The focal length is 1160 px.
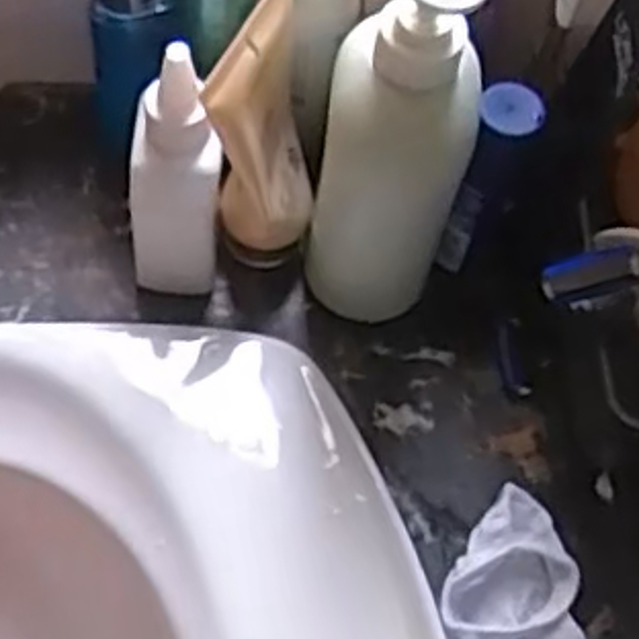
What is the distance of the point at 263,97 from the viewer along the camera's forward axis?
0.50 metres

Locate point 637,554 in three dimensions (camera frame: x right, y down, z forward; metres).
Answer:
(0.146, 0.107, 0.554)

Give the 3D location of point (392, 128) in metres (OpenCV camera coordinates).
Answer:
(0.030, -0.080, 0.482)

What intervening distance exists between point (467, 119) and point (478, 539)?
0.621ft

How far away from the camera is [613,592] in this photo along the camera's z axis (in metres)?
0.54

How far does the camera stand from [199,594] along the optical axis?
1.740 ft

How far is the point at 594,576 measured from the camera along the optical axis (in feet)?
1.78

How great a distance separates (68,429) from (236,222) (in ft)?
0.42

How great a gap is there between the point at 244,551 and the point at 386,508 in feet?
0.22

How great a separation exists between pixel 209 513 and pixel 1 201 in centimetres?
20.2

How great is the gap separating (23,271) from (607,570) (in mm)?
318

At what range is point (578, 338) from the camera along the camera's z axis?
59.0 centimetres

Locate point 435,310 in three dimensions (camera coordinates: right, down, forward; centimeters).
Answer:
(5.9, -0.5, 60.1)

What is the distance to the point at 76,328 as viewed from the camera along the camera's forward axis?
21.84 inches

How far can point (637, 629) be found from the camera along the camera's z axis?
53.8cm

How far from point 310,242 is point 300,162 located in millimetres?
40

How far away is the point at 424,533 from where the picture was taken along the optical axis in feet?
1.79

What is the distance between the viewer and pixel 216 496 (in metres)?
0.54
